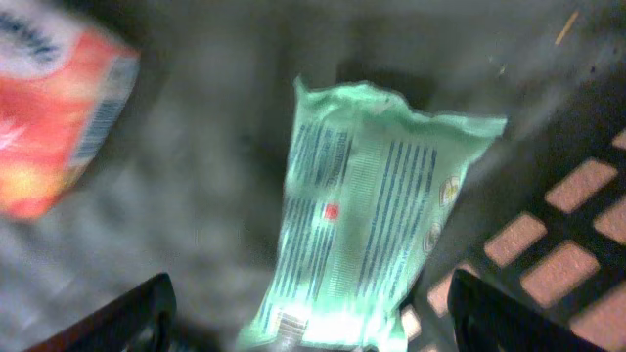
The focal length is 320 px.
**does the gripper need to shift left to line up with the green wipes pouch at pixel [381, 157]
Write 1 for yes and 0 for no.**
0

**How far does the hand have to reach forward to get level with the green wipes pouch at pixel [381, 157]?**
51 millimeters in the pointing direction.

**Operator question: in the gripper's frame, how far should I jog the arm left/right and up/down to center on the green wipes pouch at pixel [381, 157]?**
It's 29 millimeters right and 21 millimeters up.

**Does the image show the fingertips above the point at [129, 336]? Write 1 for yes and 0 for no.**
1.

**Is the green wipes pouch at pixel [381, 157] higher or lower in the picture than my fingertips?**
In the picture, the green wipes pouch at pixel [381, 157] appears higher than the fingertips.

